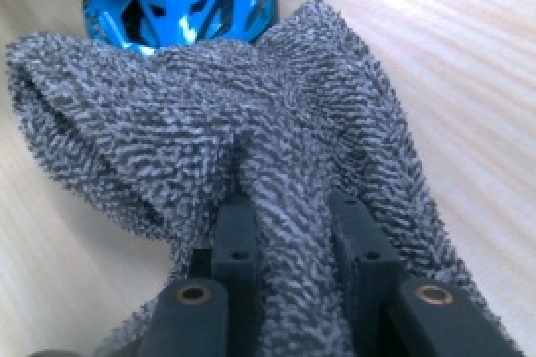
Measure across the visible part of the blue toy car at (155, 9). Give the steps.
Physical size ≈ 6.3 cm
Edge pixels: (83, 9), (274, 9)
Size in the image = 274 − 83 = 191 px
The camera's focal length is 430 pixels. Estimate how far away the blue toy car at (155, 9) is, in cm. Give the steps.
Depth = focal length × physical size / size in the image = 430 × 6.3 / 191 = 14.2 cm
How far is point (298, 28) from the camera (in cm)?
11.2
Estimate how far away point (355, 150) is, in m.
0.095
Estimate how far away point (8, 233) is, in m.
0.138
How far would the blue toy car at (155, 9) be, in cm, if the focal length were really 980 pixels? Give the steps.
Depth = focal length × physical size / size in the image = 980 × 6.3 / 191 = 32.3 cm
